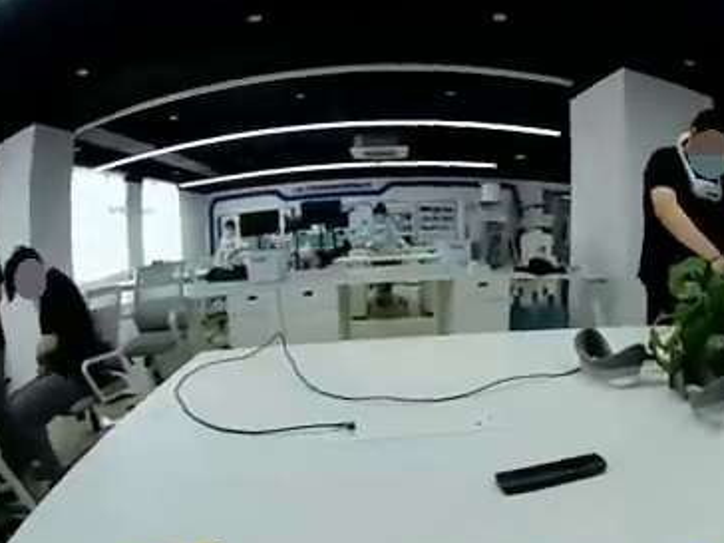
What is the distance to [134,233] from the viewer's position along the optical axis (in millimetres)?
4259

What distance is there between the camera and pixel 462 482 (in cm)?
45.7

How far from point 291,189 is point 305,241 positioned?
780 mm

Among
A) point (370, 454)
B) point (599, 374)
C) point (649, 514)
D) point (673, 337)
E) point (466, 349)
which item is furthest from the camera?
point (466, 349)

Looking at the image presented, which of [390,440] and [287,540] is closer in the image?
[287,540]

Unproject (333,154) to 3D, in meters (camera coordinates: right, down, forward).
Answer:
(-0.384, -1.405, 4.916)

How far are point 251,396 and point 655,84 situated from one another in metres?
2.850

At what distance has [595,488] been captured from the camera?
1.277ft

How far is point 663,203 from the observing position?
3.955ft

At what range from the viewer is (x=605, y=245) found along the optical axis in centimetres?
247.1

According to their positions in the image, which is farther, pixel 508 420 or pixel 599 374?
pixel 599 374

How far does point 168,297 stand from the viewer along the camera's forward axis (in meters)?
2.533

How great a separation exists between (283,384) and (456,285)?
1867 mm

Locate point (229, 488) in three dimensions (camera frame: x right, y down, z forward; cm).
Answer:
(-19.0, 27.4, 48.8)

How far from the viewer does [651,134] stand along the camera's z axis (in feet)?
6.872

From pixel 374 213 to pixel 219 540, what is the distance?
14.453 ft

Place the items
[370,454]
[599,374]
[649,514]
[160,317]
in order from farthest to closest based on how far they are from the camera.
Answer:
1. [160,317]
2. [599,374]
3. [370,454]
4. [649,514]

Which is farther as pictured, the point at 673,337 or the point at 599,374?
the point at 599,374

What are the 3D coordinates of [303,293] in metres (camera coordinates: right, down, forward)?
(-0.369, 0.129, 2.620)

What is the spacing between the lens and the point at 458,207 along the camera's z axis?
454.3 cm

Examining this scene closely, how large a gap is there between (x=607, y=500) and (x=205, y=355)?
1.132 meters

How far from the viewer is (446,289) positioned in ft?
9.009

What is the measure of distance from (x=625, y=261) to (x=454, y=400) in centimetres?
211.5
